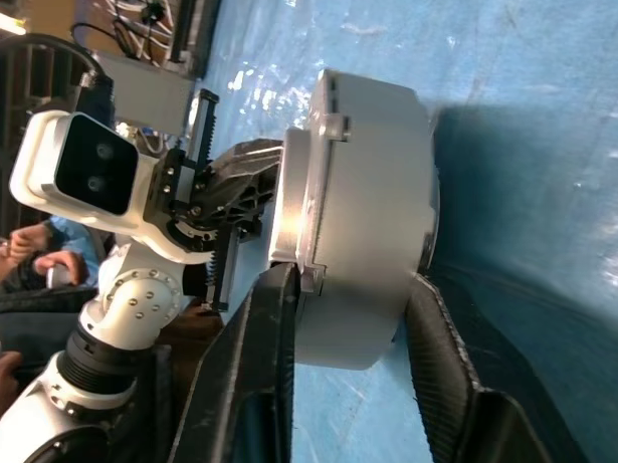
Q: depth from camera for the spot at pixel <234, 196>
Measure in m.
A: ~0.18 m
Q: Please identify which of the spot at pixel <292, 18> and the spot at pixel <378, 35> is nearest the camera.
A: The spot at pixel <378, 35>
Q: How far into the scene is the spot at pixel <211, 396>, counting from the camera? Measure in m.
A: ~0.06 m
